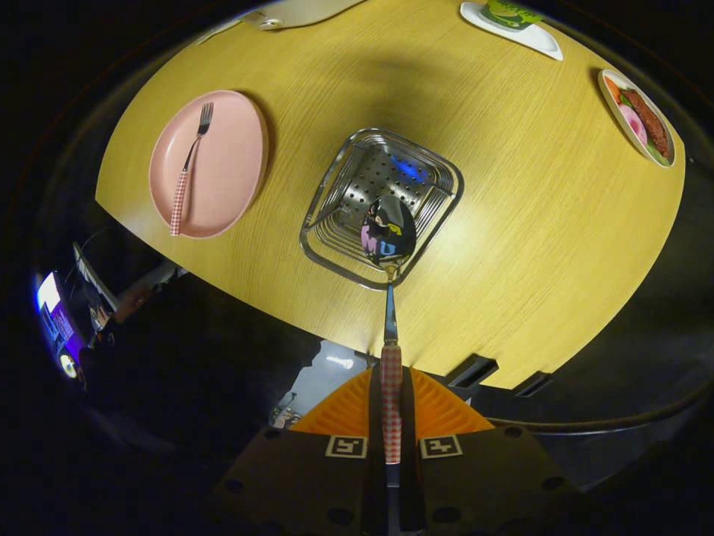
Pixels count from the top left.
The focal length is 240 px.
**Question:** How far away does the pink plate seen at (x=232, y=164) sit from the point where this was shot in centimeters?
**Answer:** It's 22.6 centimetres away.

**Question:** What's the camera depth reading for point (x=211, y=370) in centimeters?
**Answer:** Looks like 30.2 centimetres.

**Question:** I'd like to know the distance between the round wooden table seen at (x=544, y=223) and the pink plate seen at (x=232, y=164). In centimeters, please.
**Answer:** Just about 35.2 centimetres.

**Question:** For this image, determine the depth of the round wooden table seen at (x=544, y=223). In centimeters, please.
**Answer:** Maybe 20.1 centimetres.

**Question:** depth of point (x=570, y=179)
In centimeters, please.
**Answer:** Its depth is about 16.8 centimetres.

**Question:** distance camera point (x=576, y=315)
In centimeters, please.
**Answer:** Estimated at 24.4 centimetres.

